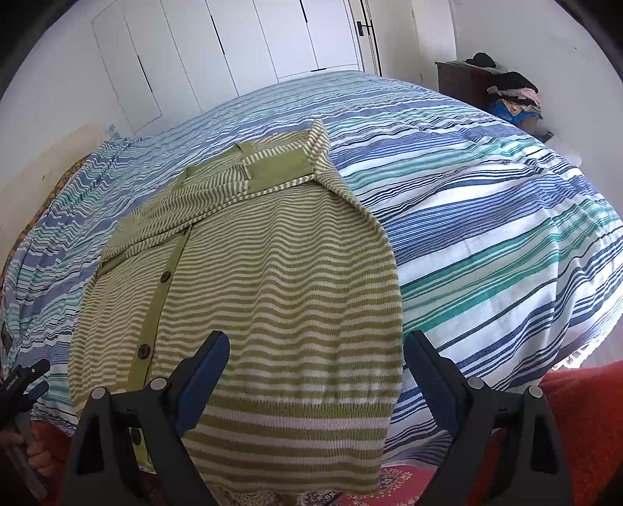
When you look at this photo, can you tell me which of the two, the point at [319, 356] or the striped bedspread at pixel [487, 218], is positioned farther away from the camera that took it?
The striped bedspread at pixel [487, 218] is further away.
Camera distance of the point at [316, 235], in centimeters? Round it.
It's about 20 cm away.
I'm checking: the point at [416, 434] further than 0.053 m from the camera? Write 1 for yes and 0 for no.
1
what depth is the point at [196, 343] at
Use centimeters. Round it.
The camera is 15 cm from the point at [196, 343].
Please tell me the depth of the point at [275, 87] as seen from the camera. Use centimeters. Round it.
It's 110 cm away.
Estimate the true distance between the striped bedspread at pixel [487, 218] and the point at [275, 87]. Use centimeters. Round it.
Approximately 143 cm.
